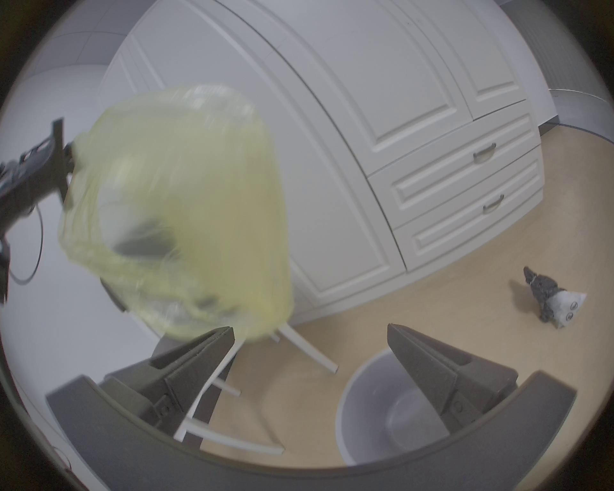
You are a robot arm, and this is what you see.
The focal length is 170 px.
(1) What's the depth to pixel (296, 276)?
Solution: 60.9 cm
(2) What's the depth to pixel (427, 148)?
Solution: 34.3 cm
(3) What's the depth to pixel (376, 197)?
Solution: 43.3 cm
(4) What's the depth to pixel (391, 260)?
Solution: 52.9 cm
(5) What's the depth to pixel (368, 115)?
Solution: 33.3 cm
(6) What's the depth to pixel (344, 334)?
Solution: 58.7 cm
